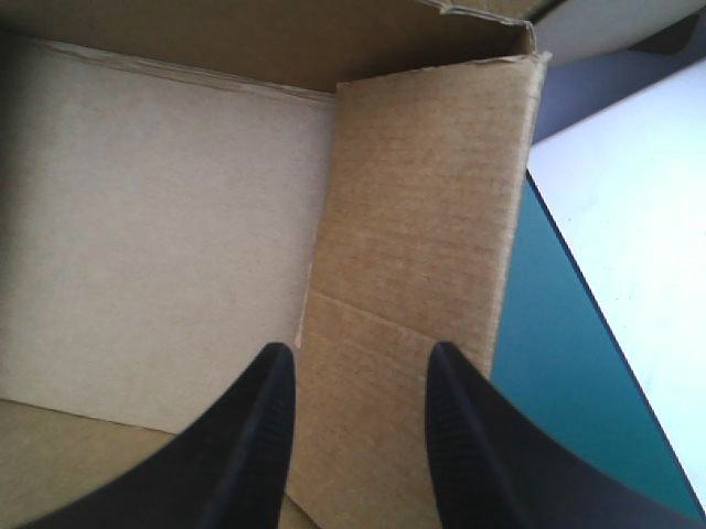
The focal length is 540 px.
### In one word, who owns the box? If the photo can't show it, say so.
Unknown

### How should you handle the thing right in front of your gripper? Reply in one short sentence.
Grip it gently by one edge so the cardboard doesn't bend or crush.

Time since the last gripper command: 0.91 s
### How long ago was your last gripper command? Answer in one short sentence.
My last gripper command was 0.91 s ago.

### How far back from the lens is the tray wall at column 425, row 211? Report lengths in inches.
approximately 7 in

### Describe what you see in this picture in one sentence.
Two dark gripper fingers reach toward an open, apparently empty brown cardboard box, with teal and white surfaces to the right.

